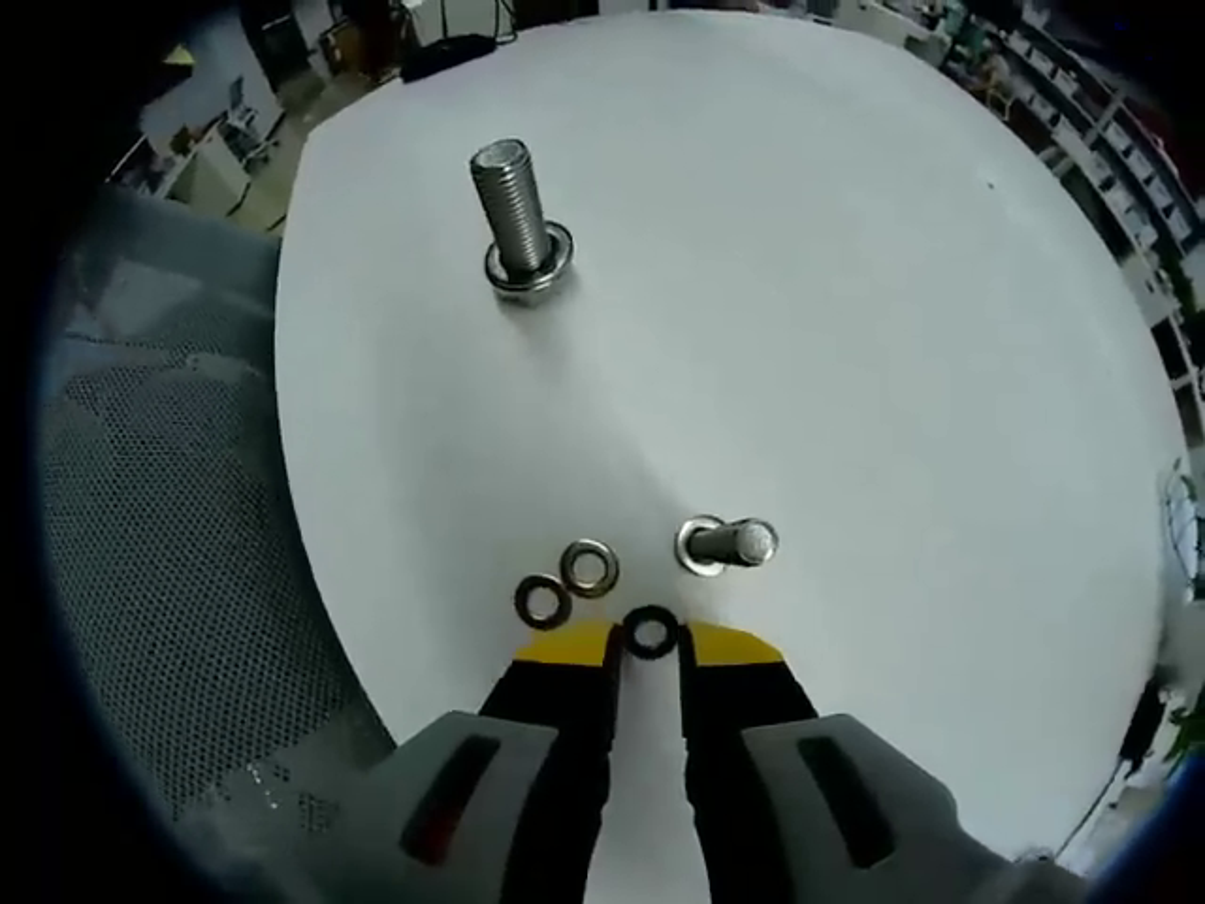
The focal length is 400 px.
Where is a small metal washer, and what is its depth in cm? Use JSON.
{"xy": [578, 550], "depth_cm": 13.0}
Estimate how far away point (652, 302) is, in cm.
15.5
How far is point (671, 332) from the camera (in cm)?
15.1
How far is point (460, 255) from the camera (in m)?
0.16
